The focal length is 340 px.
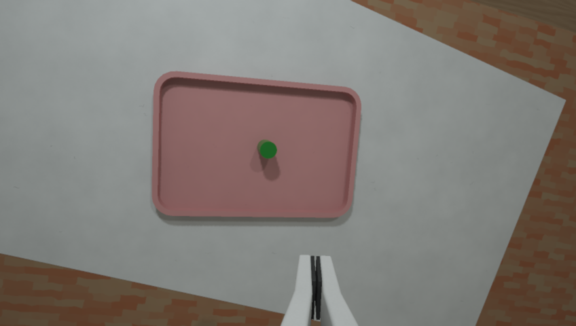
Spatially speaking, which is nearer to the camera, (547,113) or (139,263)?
(139,263)

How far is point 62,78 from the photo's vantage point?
1.070 ft

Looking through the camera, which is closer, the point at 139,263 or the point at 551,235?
the point at 139,263

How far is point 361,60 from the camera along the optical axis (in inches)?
14.99

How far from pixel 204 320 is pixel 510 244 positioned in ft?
1.35

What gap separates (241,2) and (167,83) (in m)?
0.11

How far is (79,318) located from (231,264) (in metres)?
0.17

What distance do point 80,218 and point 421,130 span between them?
0.39 meters

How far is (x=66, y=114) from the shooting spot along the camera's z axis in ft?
1.09

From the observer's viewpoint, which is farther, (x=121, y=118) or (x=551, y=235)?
(x=551, y=235)

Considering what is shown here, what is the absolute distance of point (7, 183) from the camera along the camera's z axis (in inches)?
13.00

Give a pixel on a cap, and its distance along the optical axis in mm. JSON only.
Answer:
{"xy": [267, 149], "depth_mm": 342}

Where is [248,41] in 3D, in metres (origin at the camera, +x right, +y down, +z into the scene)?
(-0.042, -0.129, 0.354)

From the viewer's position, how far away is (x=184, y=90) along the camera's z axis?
34.6 cm

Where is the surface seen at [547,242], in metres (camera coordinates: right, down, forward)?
(0.363, 0.112, 0.469)

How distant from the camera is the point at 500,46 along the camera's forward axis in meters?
0.41

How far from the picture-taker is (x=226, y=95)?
35.5cm

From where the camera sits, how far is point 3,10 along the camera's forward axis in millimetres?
309

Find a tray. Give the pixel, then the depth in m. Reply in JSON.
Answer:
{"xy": [227, 136], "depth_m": 0.361}
